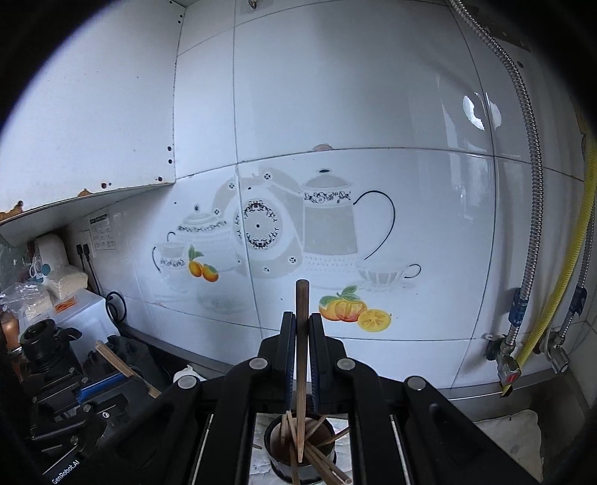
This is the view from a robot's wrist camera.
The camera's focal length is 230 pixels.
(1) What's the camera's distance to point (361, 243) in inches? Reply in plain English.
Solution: 10.5 in from the camera.
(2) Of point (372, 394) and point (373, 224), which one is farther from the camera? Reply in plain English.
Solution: Point (373, 224) is further away.
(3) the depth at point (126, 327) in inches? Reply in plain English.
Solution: About 20.9 in.
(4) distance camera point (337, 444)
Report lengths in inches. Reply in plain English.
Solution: Estimated at 12.4 in.
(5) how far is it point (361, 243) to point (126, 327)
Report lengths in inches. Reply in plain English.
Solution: It's about 27.6 in.
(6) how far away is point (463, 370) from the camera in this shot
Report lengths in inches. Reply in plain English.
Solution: Approximately 10.6 in.
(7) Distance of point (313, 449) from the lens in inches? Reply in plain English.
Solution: Somewhere near 9.7 in.
